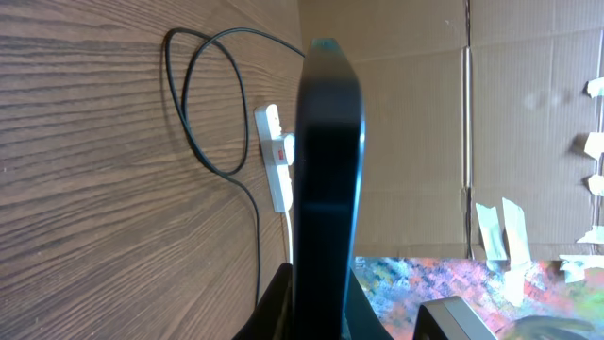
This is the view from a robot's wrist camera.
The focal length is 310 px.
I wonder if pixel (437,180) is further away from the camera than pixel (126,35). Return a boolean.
true

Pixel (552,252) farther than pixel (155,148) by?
54.4 cm

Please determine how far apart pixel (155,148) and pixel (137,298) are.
13.8 cm

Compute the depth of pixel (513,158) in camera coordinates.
82.0 cm

